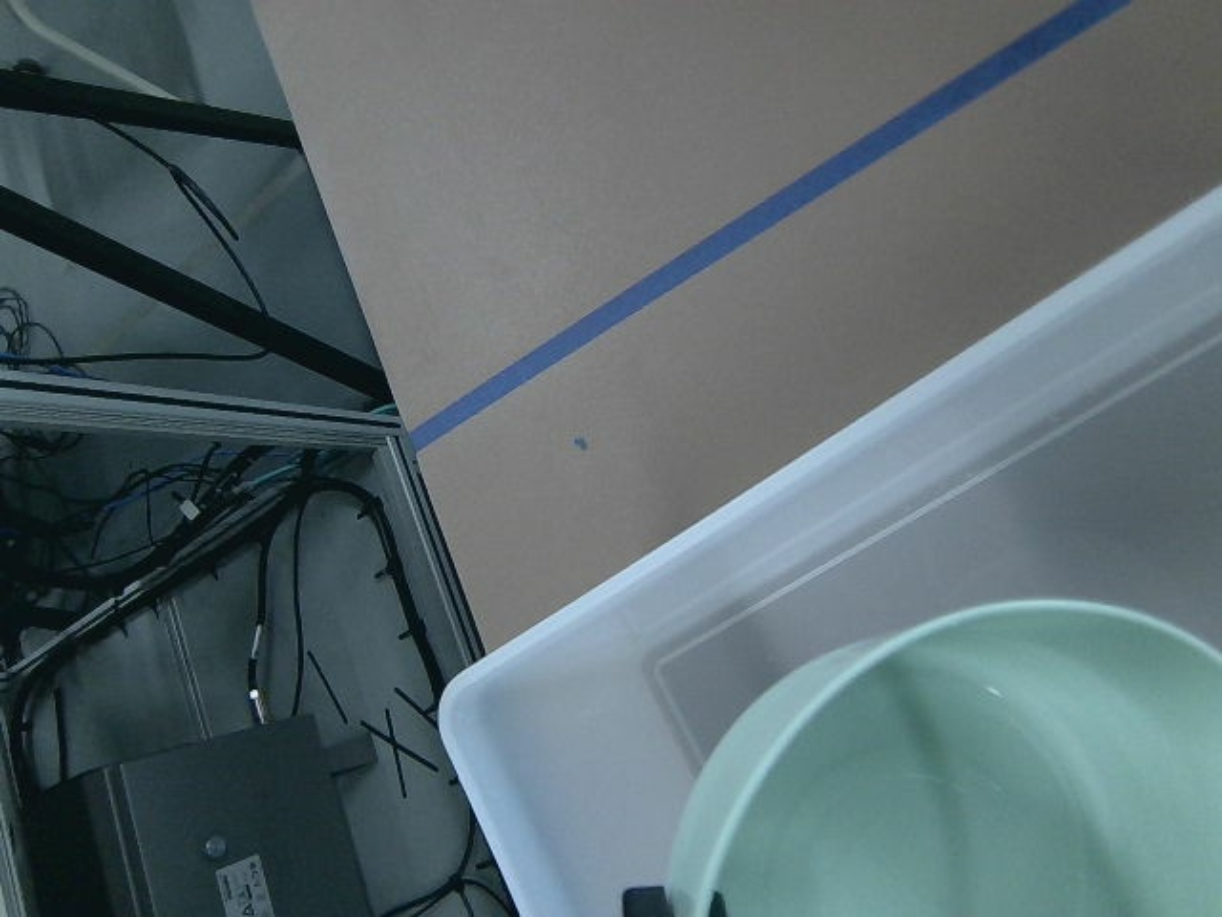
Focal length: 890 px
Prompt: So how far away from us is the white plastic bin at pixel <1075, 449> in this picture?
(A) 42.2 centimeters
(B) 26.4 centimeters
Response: B

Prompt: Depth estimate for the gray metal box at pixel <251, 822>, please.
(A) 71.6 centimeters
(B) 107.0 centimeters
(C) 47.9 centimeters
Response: B

